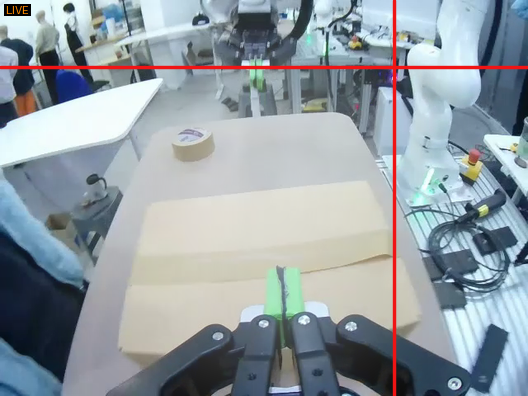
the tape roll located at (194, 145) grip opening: 0.101 m
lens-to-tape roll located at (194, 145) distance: 0.702 m
